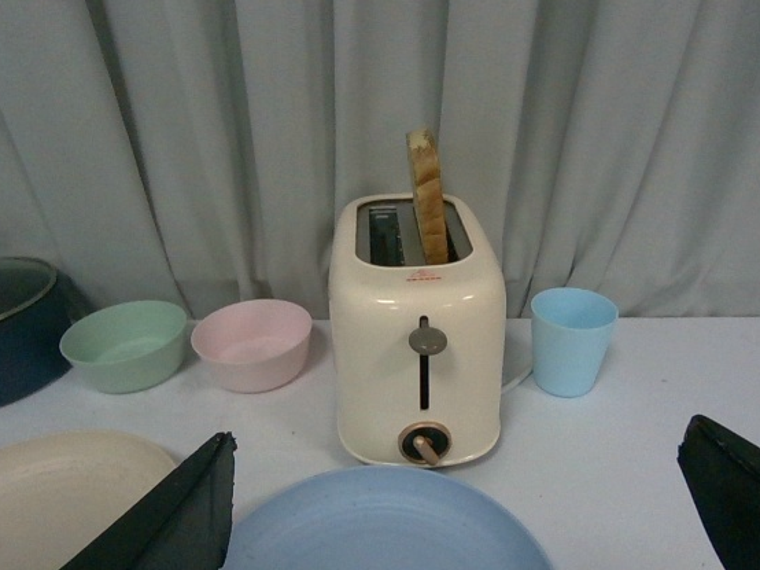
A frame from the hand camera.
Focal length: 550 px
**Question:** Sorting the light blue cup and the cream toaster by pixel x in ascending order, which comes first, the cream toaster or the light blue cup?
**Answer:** the cream toaster

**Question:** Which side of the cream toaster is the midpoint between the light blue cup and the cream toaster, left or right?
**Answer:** right

